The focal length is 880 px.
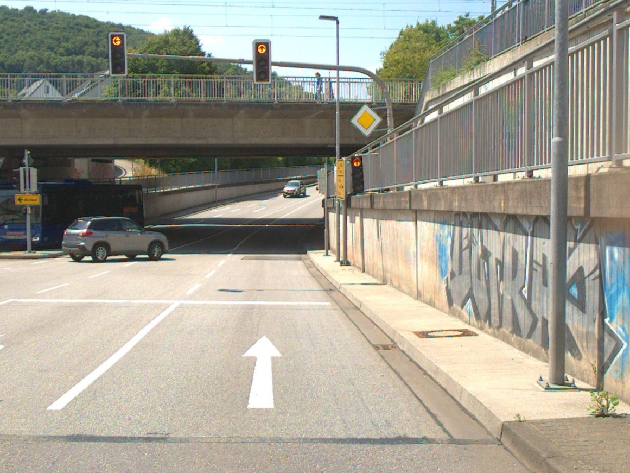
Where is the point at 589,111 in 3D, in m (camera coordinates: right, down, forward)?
(2.45, -1.07, 7.92)

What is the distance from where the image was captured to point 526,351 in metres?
9.54

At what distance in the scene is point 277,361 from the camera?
9.95 metres

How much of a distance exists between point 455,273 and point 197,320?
417 centimetres

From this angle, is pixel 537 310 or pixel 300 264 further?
pixel 300 264

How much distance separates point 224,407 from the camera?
291 inches

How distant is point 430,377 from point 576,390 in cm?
196

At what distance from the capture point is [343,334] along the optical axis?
1240cm

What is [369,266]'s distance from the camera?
24.6 meters

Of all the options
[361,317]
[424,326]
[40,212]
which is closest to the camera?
[424,326]

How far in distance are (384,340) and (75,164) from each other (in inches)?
2203

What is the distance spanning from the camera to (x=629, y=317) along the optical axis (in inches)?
273

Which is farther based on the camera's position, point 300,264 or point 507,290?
point 300,264

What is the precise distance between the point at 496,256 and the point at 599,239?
10.9ft

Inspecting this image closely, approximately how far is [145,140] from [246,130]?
16.3 ft

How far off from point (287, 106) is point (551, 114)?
32554mm

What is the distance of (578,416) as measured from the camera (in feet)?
21.1

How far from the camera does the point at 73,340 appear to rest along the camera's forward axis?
1138 centimetres

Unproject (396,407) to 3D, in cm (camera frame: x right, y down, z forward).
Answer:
(69, 139, 752)

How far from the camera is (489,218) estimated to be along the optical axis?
11.2 meters

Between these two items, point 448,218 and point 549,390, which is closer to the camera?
point 549,390

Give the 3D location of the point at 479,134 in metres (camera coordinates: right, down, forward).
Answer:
(2.23, -1.31, 11.89)

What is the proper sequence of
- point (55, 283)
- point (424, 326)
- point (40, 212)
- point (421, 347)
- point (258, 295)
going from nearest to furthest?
1. point (421, 347)
2. point (424, 326)
3. point (258, 295)
4. point (55, 283)
5. point (40, 212)
